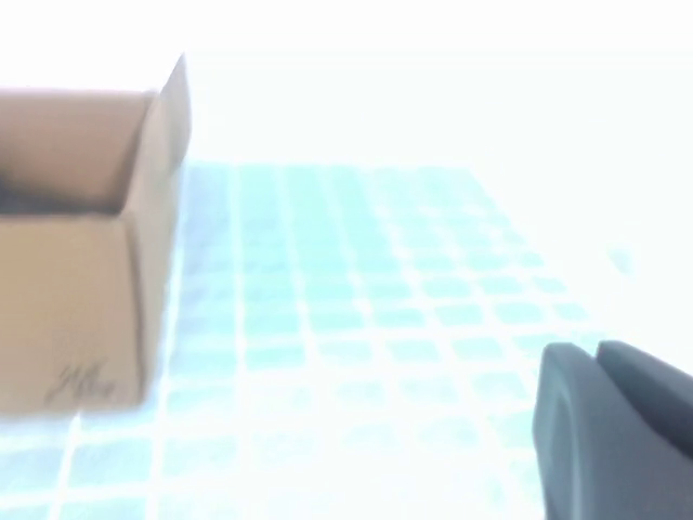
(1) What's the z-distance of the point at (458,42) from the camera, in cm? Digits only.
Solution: 65.9
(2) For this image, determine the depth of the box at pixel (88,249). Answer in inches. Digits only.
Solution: 13.2
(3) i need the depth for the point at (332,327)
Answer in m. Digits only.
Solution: 0.474
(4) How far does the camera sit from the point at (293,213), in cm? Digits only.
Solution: 61.6
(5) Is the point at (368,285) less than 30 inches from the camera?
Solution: Yes
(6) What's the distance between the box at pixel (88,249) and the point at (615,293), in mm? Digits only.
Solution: 404
